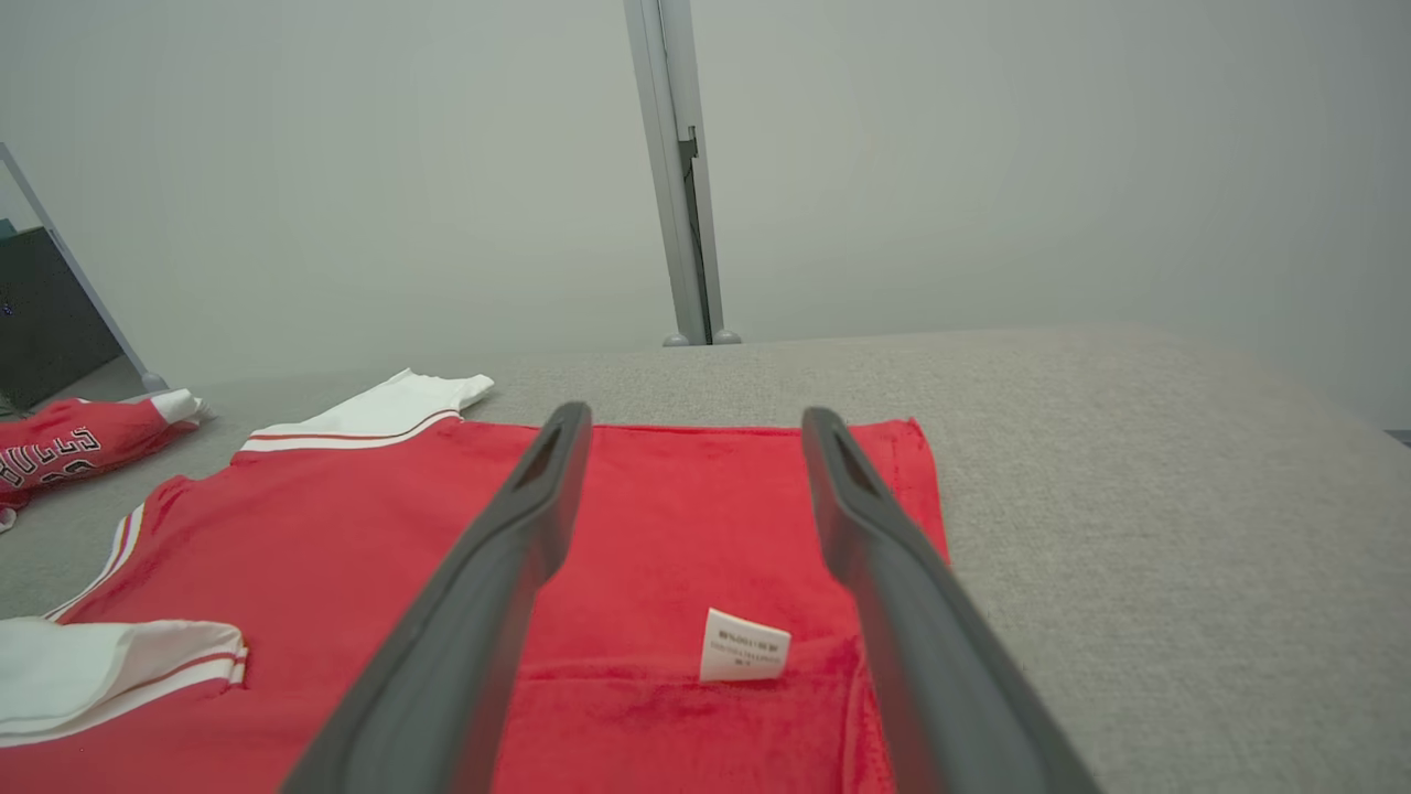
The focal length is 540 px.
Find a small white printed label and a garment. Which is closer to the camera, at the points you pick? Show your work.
Small white printed label: at (746, 646), depth ≈ 16.7 cm
Garment: at (291, 547), depth ≈ 27.1 cm
Depths: 16.7 < 27.1
Answer: small white printed label
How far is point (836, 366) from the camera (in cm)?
37.7
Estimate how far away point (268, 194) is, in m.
0.72
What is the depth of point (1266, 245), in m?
0.59
